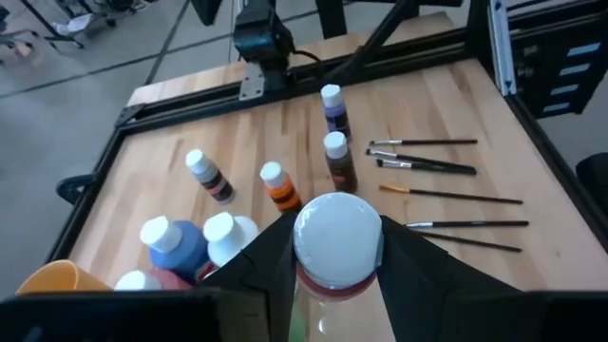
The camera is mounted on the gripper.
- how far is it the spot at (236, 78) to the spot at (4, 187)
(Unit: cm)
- around 260.7cm
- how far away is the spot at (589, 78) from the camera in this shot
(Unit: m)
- around 0.566m
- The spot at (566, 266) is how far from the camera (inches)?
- around 12.5in
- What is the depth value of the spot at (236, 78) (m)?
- around 0.679m
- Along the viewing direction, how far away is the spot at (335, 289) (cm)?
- around 9.5cm
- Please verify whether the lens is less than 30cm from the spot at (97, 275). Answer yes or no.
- no
